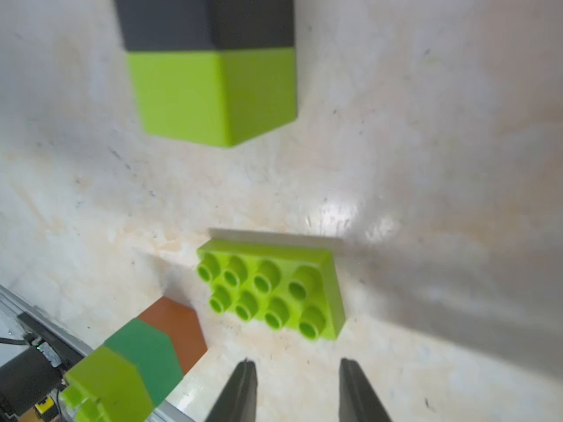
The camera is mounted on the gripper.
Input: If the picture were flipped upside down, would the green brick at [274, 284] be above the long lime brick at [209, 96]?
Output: Yes.
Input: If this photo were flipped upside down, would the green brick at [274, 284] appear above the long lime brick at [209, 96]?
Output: Yes.
